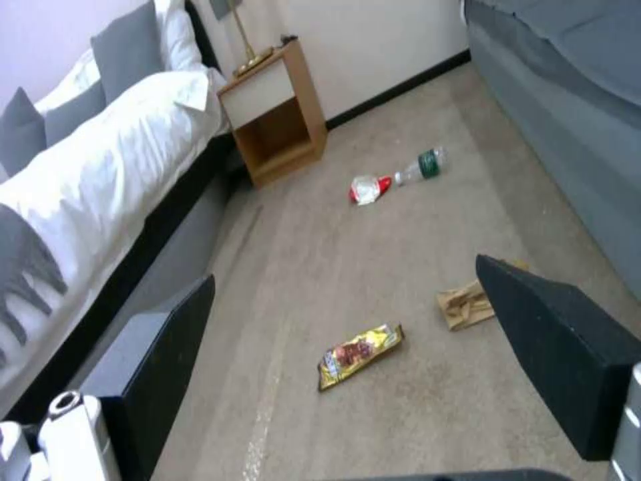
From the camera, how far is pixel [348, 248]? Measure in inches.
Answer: I'd say 41.7 inches.
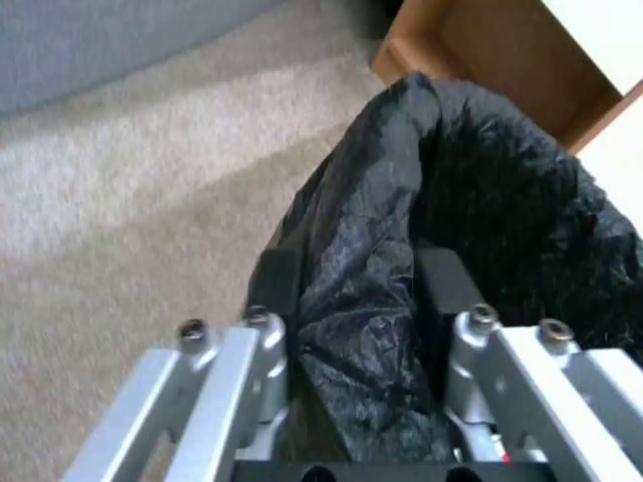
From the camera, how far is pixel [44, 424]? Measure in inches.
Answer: I'd say 9.8 inches.
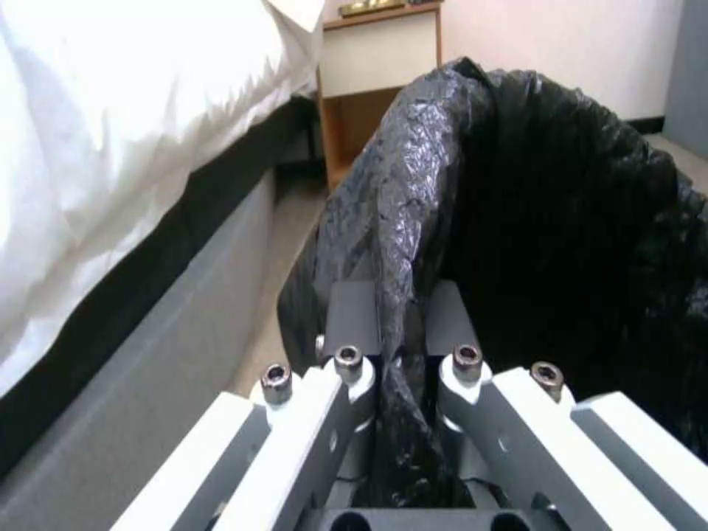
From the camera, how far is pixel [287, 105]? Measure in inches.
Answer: I'd say 43.6 inches.
